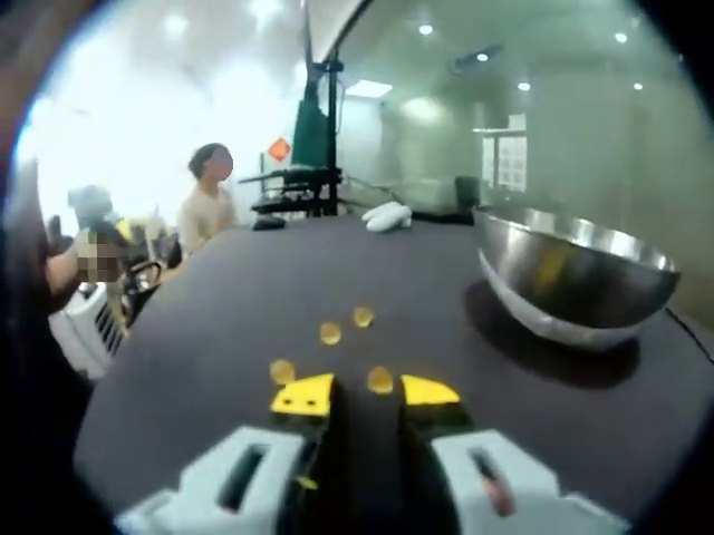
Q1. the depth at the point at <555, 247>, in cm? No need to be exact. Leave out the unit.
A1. 9

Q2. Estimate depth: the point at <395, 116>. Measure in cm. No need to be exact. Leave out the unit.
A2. 92

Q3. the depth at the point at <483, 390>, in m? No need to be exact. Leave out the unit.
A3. 0.11

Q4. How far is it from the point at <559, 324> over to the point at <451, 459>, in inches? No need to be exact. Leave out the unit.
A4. 4

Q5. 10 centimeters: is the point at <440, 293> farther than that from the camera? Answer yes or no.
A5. yes

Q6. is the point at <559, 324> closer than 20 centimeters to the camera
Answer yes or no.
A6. yes

